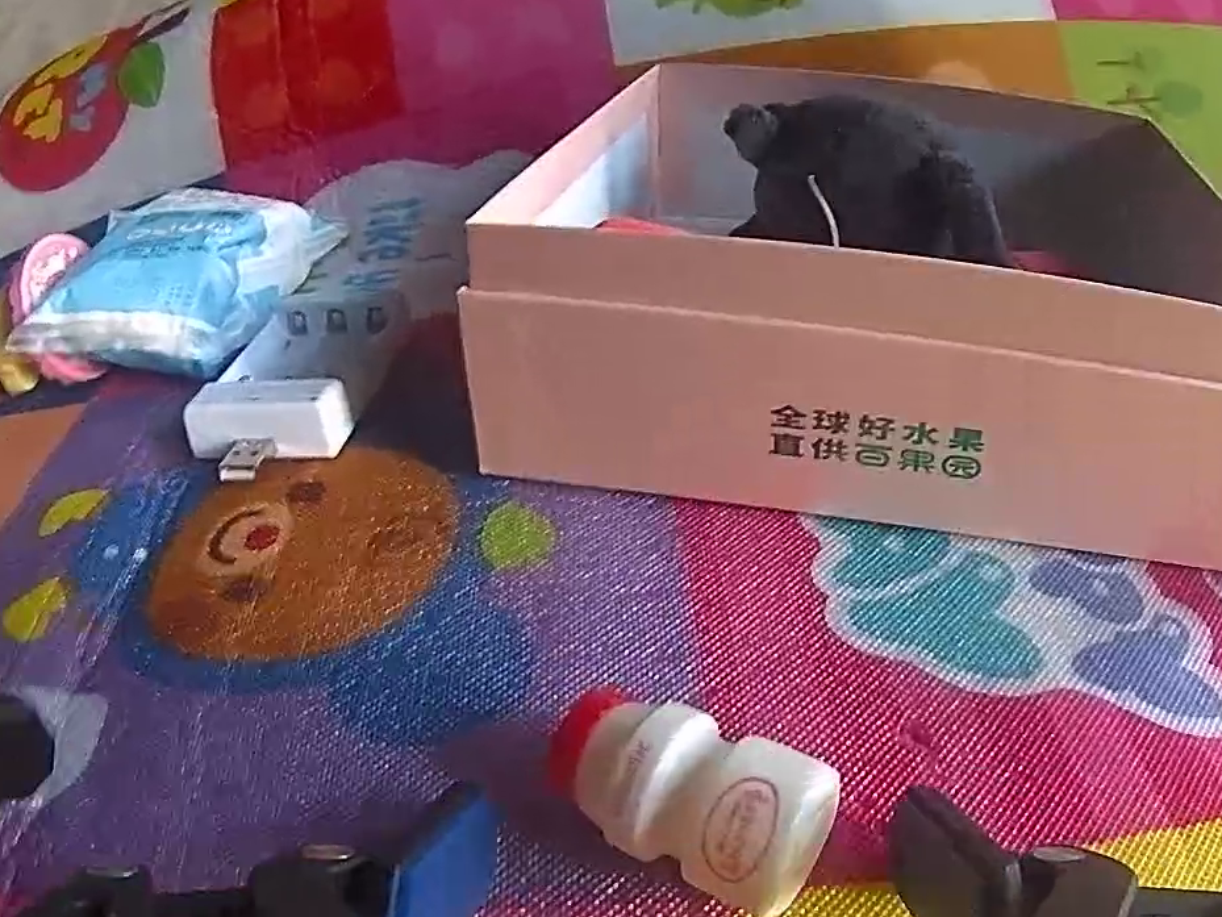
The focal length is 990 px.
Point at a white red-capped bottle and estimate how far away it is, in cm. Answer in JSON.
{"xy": [745, 811], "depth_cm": 14.1}
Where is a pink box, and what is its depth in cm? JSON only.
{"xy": [1118, 400], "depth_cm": 19.7}
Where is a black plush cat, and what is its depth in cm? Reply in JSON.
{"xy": [847, 169], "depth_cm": 26.5}
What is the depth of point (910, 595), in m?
0.214
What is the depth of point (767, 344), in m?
0.206
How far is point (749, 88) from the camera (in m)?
0.348
